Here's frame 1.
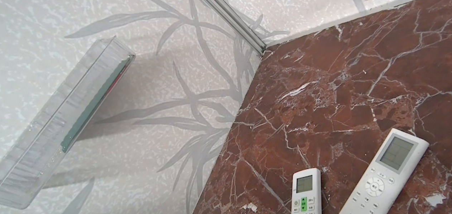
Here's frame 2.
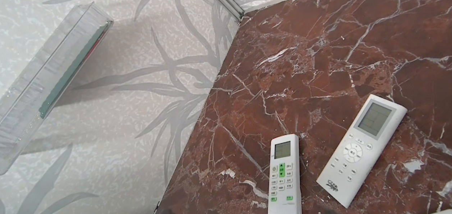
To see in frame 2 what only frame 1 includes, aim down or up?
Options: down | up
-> up
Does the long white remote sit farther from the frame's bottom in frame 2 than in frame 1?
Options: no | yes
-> yes
